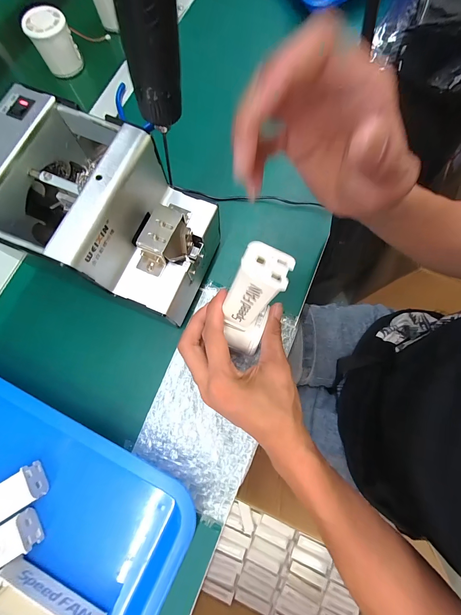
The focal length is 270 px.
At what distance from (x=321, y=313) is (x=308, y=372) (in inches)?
3.98

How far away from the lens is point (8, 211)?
230 millimetres

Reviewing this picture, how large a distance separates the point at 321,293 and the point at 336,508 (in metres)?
0.788

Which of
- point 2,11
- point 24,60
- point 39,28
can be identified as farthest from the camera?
point 24,60

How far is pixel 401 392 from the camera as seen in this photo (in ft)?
1.092

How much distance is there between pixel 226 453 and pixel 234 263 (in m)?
0.218

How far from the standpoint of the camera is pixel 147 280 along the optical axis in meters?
0.253

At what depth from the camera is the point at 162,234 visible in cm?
23.8

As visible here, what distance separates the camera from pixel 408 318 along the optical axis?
440 millimetres

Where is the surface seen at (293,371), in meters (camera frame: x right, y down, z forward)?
(0.098, 0.099, 0.417)

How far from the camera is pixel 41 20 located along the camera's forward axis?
380 millimetres

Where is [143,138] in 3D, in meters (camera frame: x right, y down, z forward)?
(-0.069, -0.134, 0.214)

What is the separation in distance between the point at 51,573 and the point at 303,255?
0.419m

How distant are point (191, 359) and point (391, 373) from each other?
271 millimetres

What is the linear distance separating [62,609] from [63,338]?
0.251m

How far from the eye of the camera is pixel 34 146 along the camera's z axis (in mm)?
220

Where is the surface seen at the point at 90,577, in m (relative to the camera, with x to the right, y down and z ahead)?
(-0.137, 0.264, 0.271)

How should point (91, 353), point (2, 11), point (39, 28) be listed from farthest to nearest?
point (2, 11) > point (39, 28) > point (91, 353)

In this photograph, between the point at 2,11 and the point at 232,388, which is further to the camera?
the point at 2,11

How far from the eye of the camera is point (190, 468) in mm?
285

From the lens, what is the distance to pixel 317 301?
97.6 cm

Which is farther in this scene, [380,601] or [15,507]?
[15,507]

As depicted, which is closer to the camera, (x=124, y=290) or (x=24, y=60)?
(x=124, y=290)
